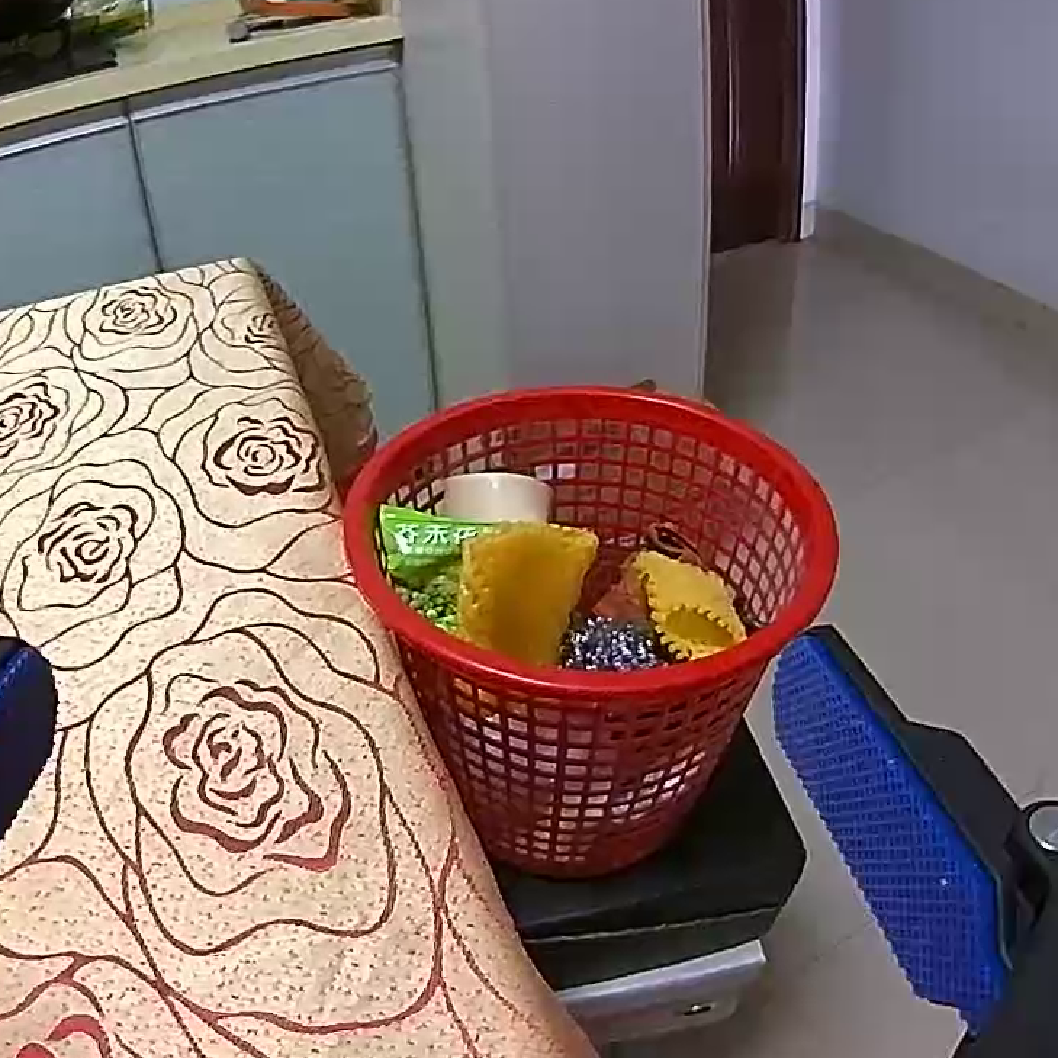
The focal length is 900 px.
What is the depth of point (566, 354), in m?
1.182
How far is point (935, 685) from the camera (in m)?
1.006
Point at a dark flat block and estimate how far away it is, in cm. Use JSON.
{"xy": [669, 880], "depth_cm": 39.1}
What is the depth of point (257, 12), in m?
1.199
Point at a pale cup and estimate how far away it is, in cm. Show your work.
Pixel: (497, 491)
Opposite edges: (440, 497), (552, 497)
Span in the image = 552 - 440 = 112 px
True span ≈ 5.1 cm
Distance from the camera = focal length · true span / span in the image = 900 · 5.1 / 112 = 41.0 cm
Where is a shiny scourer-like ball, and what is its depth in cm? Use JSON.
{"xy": [603, 645], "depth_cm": 34.6}
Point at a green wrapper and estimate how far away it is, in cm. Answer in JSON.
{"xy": [423, 539], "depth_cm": 37.4}
